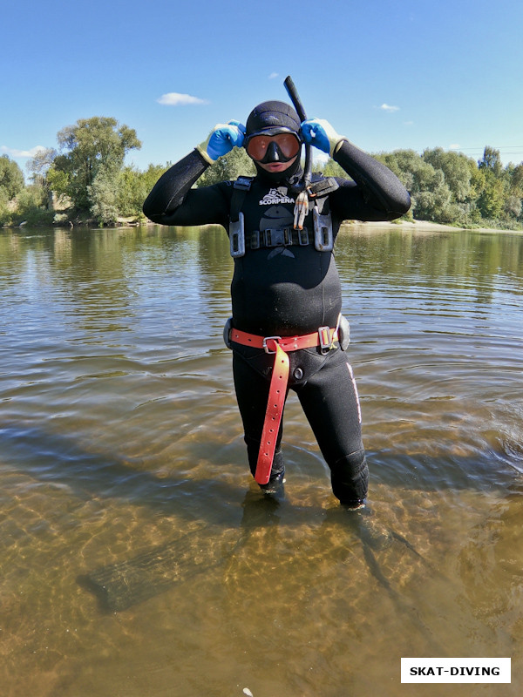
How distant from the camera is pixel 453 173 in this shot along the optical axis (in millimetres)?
78188

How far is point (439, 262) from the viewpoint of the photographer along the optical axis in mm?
21484

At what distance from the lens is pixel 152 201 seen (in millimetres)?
3178

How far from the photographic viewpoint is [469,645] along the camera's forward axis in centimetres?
237

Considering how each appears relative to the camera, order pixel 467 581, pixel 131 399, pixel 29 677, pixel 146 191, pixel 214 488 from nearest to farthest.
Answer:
pixel 29 677
pixel 467 581
pixel 214 488
pixel 131 399
pixel 146 191

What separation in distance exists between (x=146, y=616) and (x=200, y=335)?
6157 millimetres

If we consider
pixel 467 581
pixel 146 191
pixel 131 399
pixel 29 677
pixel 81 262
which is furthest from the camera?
pixel 146 191

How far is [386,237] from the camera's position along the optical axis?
140 feet

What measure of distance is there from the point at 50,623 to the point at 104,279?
1413 centimetres

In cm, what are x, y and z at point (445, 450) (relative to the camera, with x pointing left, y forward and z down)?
(-160, 436, 88)

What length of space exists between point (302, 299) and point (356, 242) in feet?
106

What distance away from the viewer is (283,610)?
2643 mm

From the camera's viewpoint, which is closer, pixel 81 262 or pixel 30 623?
pixel 30 623

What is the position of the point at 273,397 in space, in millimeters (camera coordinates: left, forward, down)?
(-73, 3100, 304)

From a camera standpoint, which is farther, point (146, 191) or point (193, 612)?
point (146, 191)

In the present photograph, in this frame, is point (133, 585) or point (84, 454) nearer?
point (133, 585)

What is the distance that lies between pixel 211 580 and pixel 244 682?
27.6 inches

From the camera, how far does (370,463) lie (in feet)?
13.7

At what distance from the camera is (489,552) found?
3.02 metres

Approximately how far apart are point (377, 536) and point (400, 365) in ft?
12.6

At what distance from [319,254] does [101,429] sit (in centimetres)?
298

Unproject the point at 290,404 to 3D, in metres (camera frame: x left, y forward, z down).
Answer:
(-0.33, 5.61, 0.63)

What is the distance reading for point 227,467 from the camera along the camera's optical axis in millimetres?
4223
